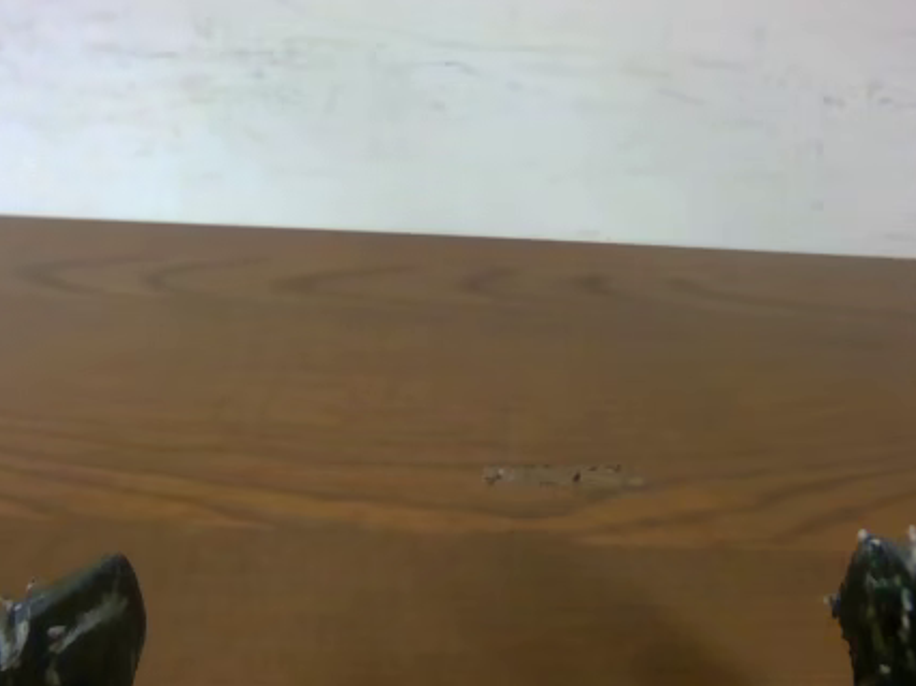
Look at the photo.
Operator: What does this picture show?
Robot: A brown wood-grain surface with a small worn patch meets a scuffed whitish surface, with two dark gripper tips at the bottom corners.
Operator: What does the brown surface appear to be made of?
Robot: It appears to be made of wood or a wood-look laminate.
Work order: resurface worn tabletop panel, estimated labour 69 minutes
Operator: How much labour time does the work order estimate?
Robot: 69 minutes
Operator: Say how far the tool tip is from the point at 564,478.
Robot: 27.2 centimetres.
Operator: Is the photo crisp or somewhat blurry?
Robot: Somewhat blurry
